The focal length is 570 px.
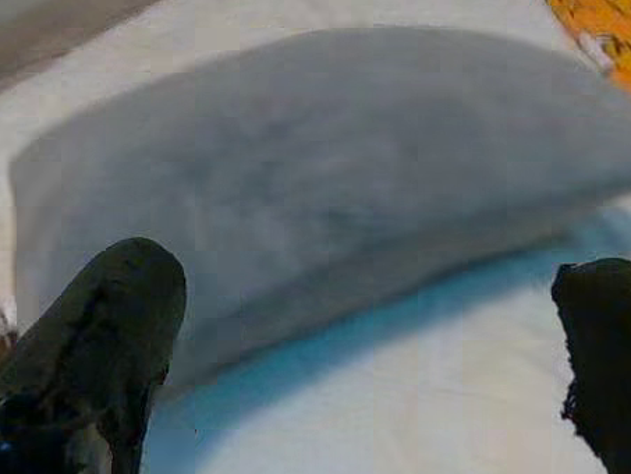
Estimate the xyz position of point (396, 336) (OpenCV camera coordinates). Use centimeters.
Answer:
(4.8, 6.0, 34.8)

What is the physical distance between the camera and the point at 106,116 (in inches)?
12.21

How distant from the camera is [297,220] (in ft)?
0.878

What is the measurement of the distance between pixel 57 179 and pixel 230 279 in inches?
3.90

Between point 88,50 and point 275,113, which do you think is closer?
point 275,113

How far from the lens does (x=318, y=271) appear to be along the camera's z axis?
27.7cm

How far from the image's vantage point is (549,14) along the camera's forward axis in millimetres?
838

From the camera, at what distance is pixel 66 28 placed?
32.71 inches

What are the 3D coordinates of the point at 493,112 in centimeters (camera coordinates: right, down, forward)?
(9.5, -6.7, 30.5)

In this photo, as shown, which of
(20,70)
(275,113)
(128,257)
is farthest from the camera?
(20,70)

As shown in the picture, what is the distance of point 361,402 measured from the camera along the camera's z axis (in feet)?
1.040

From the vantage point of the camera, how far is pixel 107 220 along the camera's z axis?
0.245 meters

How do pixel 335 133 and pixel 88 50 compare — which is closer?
pixel 335 133

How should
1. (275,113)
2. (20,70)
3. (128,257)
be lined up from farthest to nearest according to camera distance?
(20,70) → (275,113) → (128,257)

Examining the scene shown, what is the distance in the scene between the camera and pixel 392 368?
33.2cm

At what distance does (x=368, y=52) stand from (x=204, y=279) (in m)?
0.163

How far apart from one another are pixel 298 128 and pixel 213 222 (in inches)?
2.42

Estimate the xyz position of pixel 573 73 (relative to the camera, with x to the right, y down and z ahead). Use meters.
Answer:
(0.158, -0.101, 0.348)

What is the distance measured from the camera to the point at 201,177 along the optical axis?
0.255 metres

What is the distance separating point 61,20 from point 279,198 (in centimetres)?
71.9

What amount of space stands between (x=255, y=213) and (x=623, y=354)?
194 millimetres

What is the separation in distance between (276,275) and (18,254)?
0.122 metres
